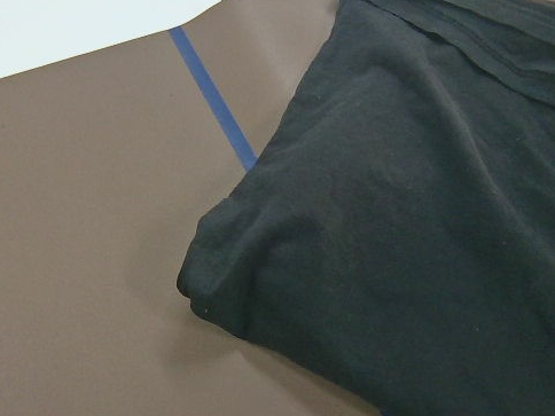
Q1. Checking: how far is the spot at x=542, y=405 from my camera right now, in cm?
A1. 25.7 cm

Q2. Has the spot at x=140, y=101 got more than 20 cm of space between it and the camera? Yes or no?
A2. yes

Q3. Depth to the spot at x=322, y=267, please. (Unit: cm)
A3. 28.0 cm

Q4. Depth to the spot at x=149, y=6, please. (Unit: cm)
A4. 54.6 cm

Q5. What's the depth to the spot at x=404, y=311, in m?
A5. 0.279 m

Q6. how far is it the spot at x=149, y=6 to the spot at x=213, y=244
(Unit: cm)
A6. 36.2 cm

